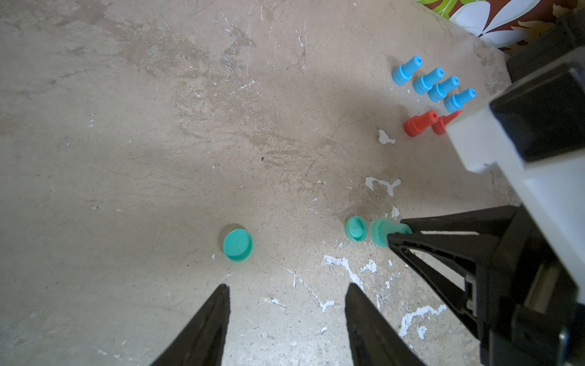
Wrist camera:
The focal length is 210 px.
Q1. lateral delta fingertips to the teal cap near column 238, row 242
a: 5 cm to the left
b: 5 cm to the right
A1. a

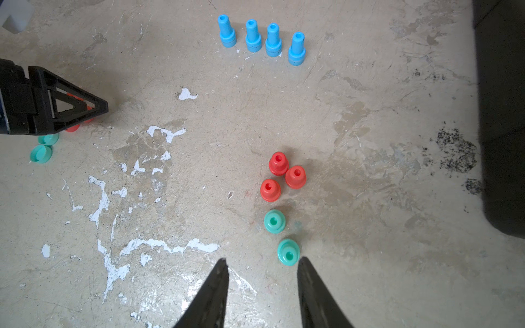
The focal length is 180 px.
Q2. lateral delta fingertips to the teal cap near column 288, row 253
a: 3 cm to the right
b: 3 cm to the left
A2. a

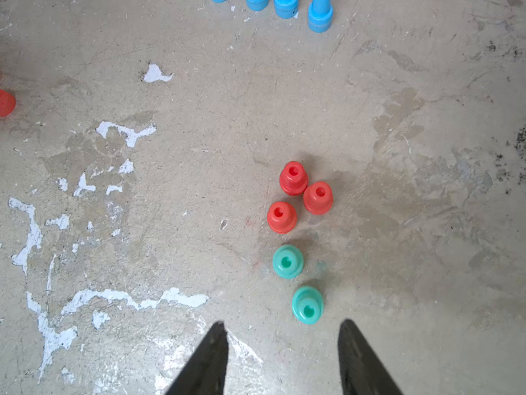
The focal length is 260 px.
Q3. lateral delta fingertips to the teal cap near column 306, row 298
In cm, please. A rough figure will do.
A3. 2 cm to the right

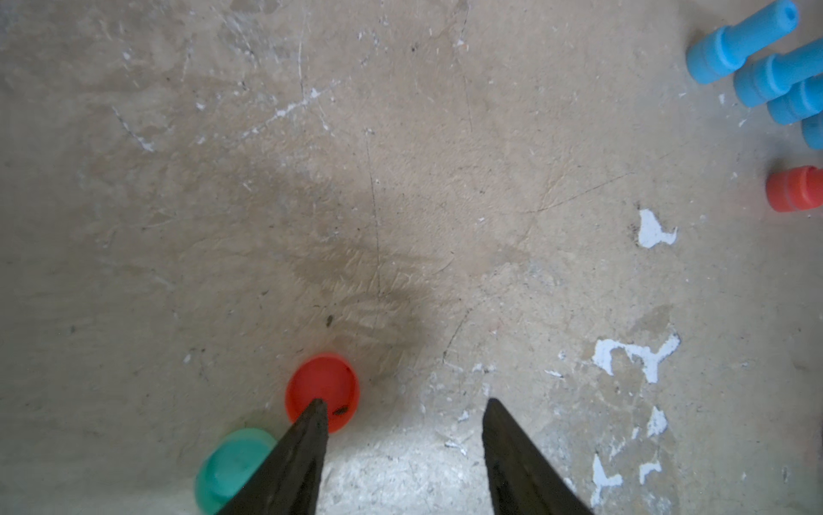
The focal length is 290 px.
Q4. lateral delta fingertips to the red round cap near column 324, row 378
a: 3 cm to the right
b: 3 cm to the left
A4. b

